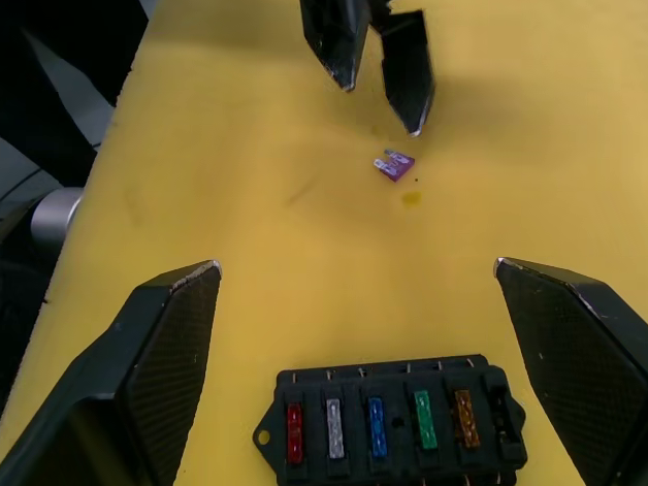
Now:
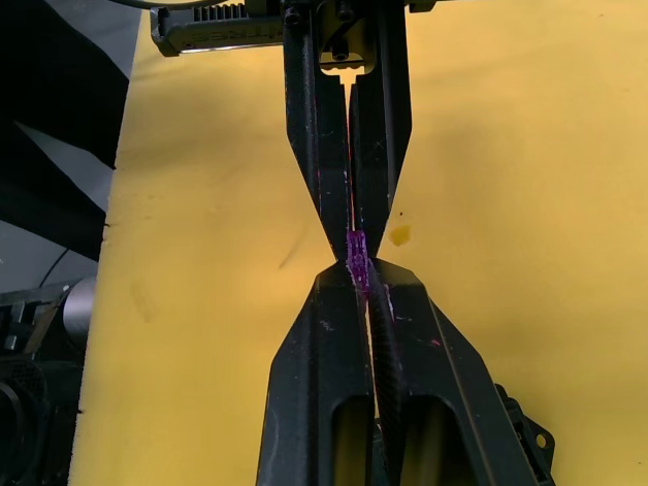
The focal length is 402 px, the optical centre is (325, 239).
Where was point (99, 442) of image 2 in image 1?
[60, 334]
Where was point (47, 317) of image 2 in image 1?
[15, 216]
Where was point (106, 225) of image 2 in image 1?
[112, 123]
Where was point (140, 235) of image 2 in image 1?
[146, 142]
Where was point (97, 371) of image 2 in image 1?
[72, 265]
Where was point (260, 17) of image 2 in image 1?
moved
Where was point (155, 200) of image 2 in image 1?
[168, 112]
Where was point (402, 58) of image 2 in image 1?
moved
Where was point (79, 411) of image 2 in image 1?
[45, 300]
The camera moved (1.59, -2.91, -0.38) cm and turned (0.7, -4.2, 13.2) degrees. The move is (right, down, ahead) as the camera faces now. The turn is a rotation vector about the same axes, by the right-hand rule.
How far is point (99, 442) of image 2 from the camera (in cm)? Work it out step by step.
In image 1: (60, 334)
Lens distortion: small
Corrected for the turn = (60, 334) rotated by (-0.7, 4.2, -13.2) degrees = (127, 388)
Disparity in y = 388 - 442 = -54 px
Pixels from centre = 388 - 239 = 149 px
Depth = (focal length * move down - pixels from centre * move ahead) / disparity = (402 * (-2.91) - 149 * (-0.38)) / (-54) = (-1169.82 - (-56.62)) / (-54) = -1113.2 / (-54) = 20.6 cm
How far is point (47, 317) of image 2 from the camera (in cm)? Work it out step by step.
In image 1: (15, 216)
Lens distortion: too large to triangulate
Depth: about 38.6 cm
